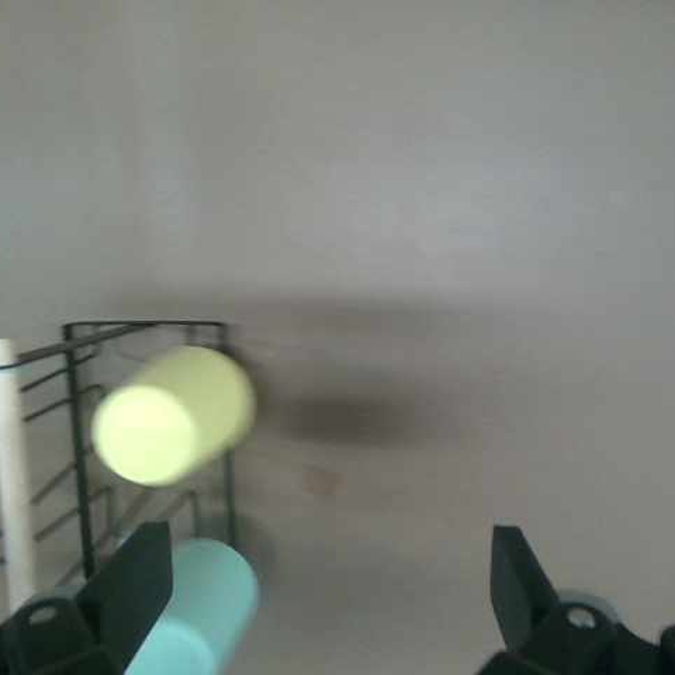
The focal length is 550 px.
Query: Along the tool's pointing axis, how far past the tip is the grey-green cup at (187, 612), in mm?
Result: 157 mm.
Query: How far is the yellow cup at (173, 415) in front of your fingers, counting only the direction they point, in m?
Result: 0.142 m.
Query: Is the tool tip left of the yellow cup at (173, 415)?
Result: No.
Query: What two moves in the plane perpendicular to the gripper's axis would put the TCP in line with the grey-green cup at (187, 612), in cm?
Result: 10.2 cm left / 12.8 cm down.
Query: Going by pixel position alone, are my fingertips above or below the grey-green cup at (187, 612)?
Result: Above.
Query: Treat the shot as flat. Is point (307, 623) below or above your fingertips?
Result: Below.
